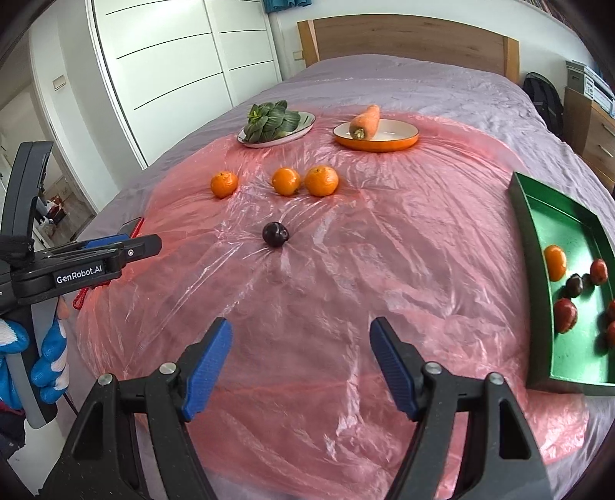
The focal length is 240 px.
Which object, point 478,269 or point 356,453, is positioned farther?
point 478,269

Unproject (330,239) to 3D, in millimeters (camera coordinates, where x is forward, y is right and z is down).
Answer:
(236, 31, -19)

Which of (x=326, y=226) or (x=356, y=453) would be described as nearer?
(x=356, y=453)

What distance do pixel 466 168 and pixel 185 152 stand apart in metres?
0.65

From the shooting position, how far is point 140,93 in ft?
2.28

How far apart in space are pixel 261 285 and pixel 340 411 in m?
0.13

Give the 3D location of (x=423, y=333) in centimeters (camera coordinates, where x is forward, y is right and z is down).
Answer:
(15.3, 9.2, 5.6)

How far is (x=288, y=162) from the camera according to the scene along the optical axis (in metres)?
0.38

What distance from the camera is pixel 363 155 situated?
0.35 metres

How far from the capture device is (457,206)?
0.757 feet

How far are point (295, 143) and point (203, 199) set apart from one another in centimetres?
21.2

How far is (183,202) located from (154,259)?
0.405ft

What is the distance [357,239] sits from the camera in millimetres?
227

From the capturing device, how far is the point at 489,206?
22.3 centimetres

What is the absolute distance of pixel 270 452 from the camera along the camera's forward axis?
0.12 meters

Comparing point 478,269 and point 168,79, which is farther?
point 168,79

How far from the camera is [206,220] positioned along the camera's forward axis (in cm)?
30.5

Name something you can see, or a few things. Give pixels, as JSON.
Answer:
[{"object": "green tray", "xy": [532, 246]}]
